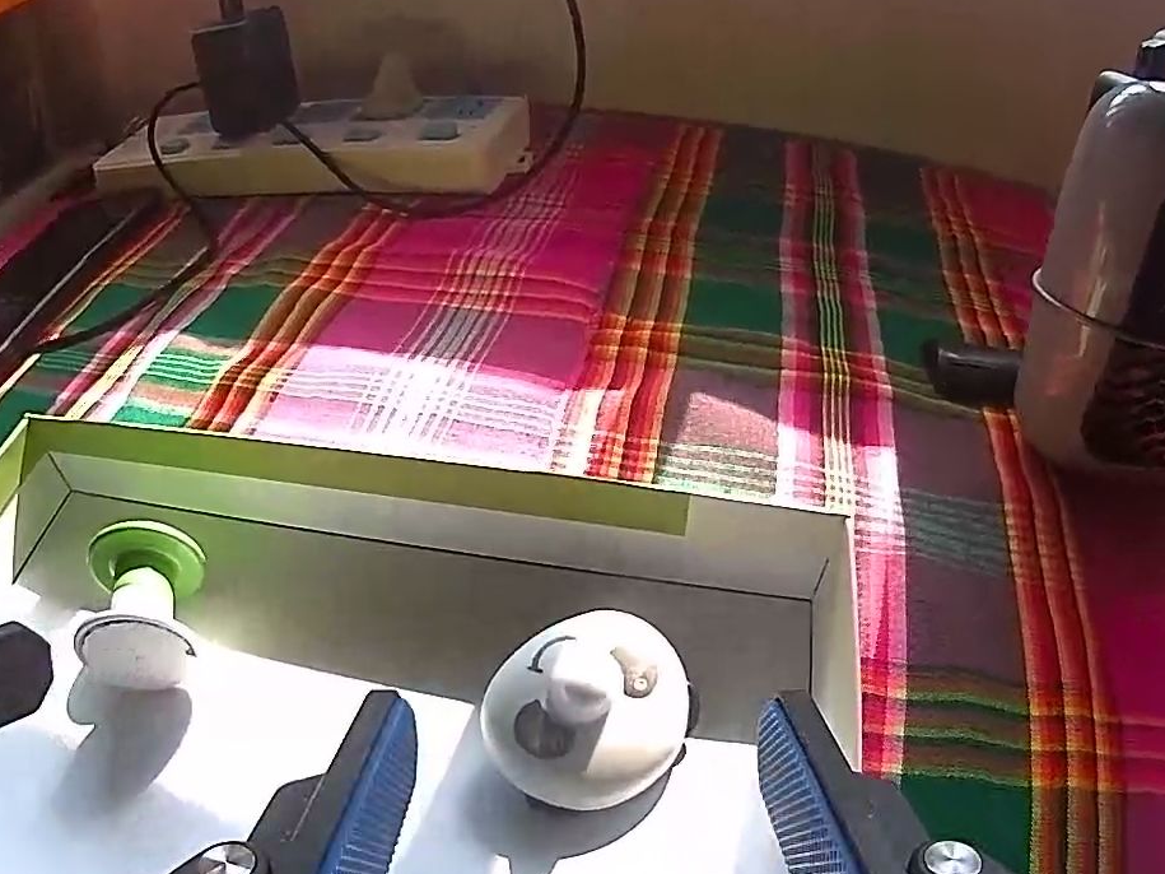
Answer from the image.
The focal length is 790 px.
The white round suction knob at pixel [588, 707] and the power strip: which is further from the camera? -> The power strip is more distant.
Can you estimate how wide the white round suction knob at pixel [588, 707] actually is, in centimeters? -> 4.6 cm
